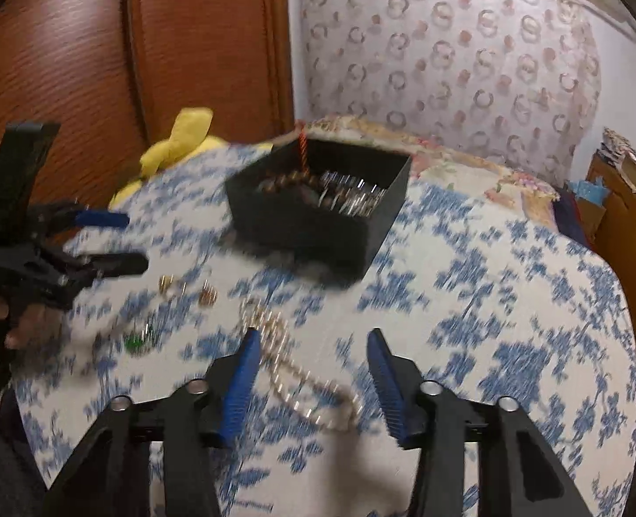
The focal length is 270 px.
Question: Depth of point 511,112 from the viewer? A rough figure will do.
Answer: 133 cm

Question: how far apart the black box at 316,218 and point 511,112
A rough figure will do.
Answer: 204 cm

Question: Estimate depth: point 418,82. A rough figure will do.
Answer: 157 cm

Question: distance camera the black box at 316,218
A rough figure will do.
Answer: 18 cm

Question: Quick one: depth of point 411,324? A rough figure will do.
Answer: 17 cm

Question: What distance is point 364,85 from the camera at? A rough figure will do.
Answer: 178 cm

